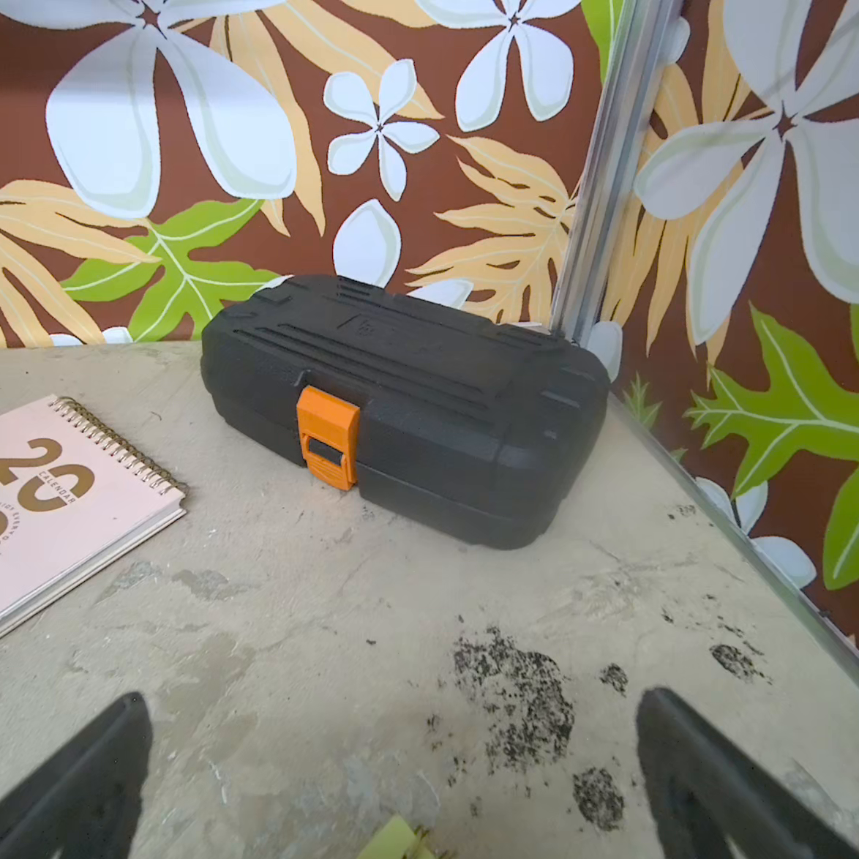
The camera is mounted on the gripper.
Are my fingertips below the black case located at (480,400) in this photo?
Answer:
Yes.
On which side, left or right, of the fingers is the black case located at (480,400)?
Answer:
Right!
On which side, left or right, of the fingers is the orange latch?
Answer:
Left!
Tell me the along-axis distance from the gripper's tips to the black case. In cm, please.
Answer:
17.5 cm along the approach axis.
